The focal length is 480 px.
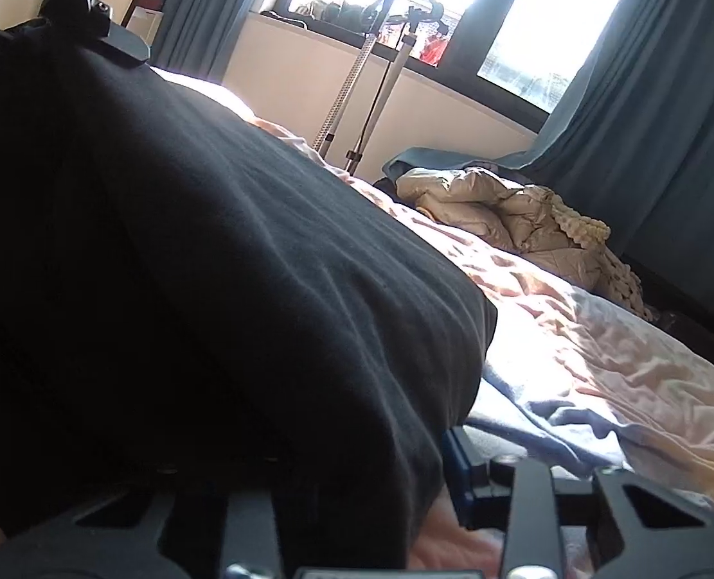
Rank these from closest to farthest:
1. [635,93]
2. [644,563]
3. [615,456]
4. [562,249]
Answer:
[644,563]
[615,456]
[562,249]
[635,93]

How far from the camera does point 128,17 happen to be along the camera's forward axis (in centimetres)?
125.9

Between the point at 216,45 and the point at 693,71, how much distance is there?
1835mm

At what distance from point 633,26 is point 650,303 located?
1.071 metres

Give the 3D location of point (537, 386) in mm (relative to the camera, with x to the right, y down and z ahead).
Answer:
(144, 77, 359)

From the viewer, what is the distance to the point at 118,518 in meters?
0.069

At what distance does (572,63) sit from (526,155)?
525mm

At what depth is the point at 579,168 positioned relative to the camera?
1.568 metres

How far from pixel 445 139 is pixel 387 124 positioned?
222mm

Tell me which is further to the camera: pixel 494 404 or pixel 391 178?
pixel 391 178

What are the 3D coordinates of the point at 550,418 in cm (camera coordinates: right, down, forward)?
(14.5, 9.6, 33.2)

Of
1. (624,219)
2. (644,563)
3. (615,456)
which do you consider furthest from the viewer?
(624,219)

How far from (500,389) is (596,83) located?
60.57 inches

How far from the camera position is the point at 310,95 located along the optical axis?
1.753 m

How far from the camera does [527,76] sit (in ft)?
5.587

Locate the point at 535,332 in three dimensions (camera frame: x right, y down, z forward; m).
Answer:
(0.185, 0.044, 0.476)

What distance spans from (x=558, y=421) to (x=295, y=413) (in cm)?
30.0

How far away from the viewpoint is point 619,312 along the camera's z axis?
0.665 meters

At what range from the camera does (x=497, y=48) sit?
1.706m

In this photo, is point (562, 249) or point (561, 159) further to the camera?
point (561, 159)

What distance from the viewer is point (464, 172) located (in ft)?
4.153

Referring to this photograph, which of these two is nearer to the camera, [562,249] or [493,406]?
[493,406]

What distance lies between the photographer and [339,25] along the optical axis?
72.32 inches
